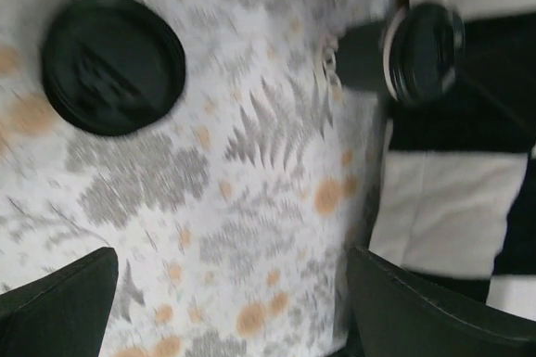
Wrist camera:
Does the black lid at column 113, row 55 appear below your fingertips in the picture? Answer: No.
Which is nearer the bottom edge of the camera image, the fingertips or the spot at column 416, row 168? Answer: The fingertips.
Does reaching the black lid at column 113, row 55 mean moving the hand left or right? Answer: Left.
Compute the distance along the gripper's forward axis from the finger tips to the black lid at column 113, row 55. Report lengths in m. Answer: 0.167 m.
